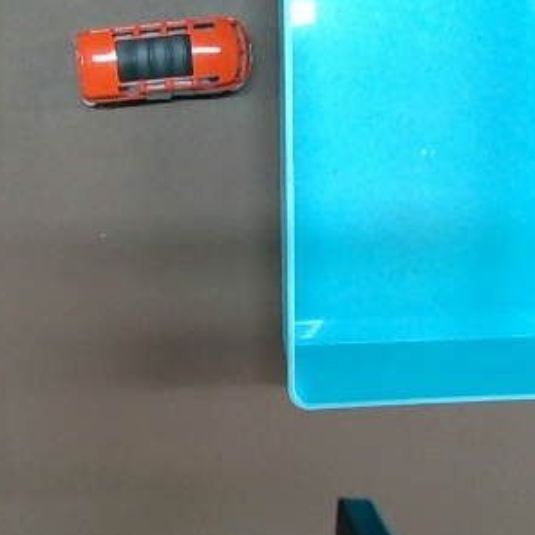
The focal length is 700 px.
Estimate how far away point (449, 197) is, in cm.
53.3
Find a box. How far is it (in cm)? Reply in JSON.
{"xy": [469, 150], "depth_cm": 52.6}
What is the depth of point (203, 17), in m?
0.512
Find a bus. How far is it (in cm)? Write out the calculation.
Position in the image: (163, 62)
Opposite edges: (79, 67), (252, 52)
Size in the image = √((252 - 79)² + (67 - 52)²) = 174 px
True size ≈ 12.0 cm
Depth = focal length × true size / size in the image = 700 × 12.0 / 174 = 48.3 cm
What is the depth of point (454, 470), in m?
0.580
